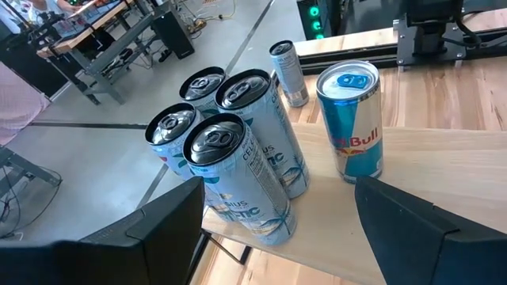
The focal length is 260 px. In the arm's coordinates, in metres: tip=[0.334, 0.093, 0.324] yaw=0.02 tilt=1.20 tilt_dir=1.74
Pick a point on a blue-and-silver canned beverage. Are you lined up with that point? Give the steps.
Blue-and-silver canned beverage: pixel (349, 80)
Spot straight below the gripper: below the image
Error right in the image ~ 0.059 m
Error up in the image ~ 0.135 m
Image right, in the arm's axes = (cos(yaw), sin(yaw)) = (cos(0.02), sin(0.02)) = (1.000, 0.020)
Image up, in the arm's axes = (-sin(yaw), cos(yaw)) = (-0.020, 1.000)
Move = error right * image right + error up * image up = 0.059 * (1.000, 0.020) + 0.135 * (-0.020, 1.000) = (0.056, 0.136) m
New position = tip + move = (0.334, 0.093) + (0.056, 0.136) = (0.390, 0.229) m
Length of the move = sqrt(0.056**2 + 0.136**2) = 0.147 m
Lined up (within 0.02 m)? 0.147 >= 0.02, so no
